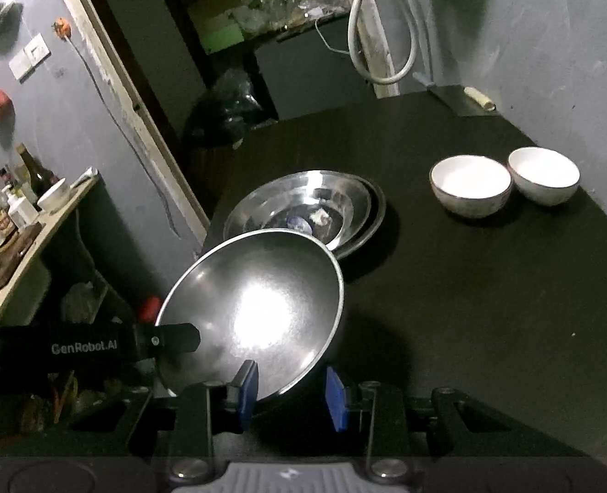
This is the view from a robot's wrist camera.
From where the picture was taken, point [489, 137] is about 43.5 centimetres away.
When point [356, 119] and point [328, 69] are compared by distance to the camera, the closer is point [356, 119].
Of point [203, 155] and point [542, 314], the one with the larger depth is point [203, 155].
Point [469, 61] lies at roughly 52.9 centimetres from the camera.
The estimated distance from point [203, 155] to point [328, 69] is 96.9 centimetres.
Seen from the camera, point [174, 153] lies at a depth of 108.5 centimetres.
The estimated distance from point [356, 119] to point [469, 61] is 26.2 centimetres.
